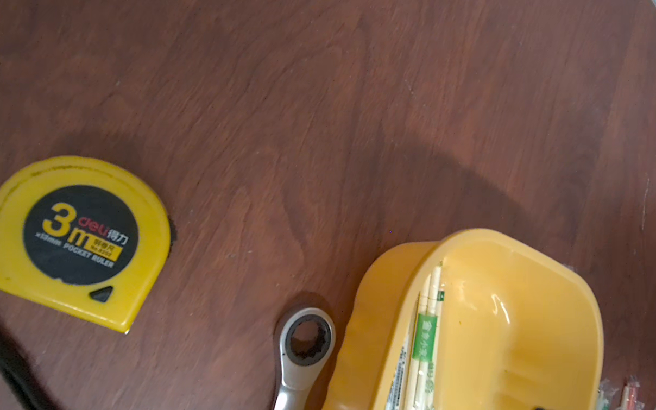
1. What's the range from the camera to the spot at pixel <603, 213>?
The spot at pixel <603, 213> sits 12.6 inches from the camera.
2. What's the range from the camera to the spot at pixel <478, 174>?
The spot at pixel <478, 174> sits 10.1 inches from the camera.
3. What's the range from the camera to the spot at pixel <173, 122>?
The spot at pixel <173, 122> sits 7.1 inches from the camera.
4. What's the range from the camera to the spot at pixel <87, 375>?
The spot at pixel <87, 375> sits 6.5 inches from the camera.
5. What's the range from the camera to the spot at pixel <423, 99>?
The spot at pixel <423, 99> sits 9.4 inches from the camera.
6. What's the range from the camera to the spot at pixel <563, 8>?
The spot at pixel <563, 8> sits 11.7 inches from the camera.
